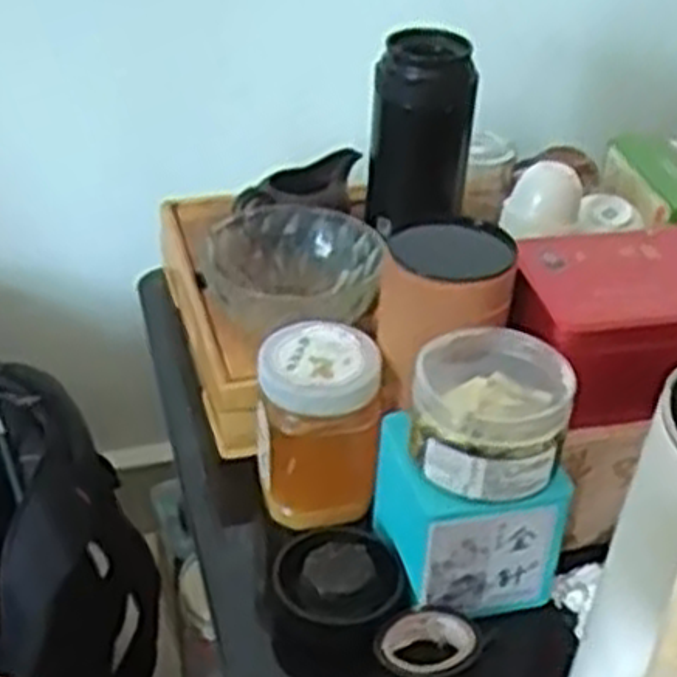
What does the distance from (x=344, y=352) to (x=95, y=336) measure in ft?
1.599

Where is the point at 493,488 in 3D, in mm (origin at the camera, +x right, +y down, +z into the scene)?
(79, 77, 576)

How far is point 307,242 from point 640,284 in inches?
9.84

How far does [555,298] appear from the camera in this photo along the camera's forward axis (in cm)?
61.9

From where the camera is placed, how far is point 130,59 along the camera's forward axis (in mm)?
909

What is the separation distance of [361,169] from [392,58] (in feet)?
0.428

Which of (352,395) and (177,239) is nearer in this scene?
(352,395)

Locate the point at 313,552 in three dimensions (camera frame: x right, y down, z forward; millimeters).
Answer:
(-14, 118, 626)

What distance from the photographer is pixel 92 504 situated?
765 millimetres

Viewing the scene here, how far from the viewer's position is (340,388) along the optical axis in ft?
2.077

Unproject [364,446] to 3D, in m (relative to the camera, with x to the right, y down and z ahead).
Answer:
(0.017, 0.068, 0.707)

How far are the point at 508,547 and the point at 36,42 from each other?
53.8 centimetres

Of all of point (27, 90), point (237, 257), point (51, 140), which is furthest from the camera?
point (51, 140)

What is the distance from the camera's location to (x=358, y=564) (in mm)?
613

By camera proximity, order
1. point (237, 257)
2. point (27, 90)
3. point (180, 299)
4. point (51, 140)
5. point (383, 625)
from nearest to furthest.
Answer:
point (383, 625) < point (237, 257) < point (180, 299) < point (27, 90) < point (51, 140)

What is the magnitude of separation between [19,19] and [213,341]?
294 millimetres

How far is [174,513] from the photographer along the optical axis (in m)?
1.041

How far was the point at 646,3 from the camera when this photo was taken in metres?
1.106

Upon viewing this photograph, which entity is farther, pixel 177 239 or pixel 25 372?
pixel 177 239

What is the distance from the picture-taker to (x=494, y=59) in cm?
110.0

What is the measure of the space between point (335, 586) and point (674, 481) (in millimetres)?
202

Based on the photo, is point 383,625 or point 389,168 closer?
point 383,625

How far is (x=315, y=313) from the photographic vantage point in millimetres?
676
